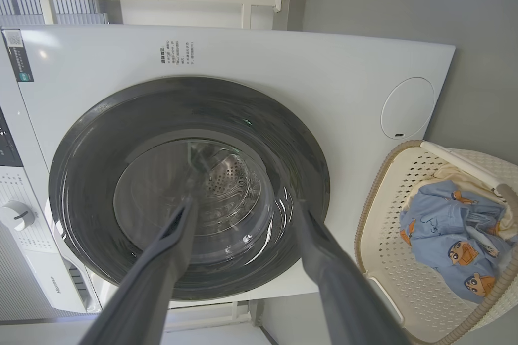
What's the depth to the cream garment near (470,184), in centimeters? 33.3 cm
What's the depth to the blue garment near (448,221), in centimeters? 32.3 cm
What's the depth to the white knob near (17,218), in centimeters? 38.9 cm
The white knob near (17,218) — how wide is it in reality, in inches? 2.0 in
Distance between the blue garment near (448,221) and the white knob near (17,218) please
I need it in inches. 25.9 in
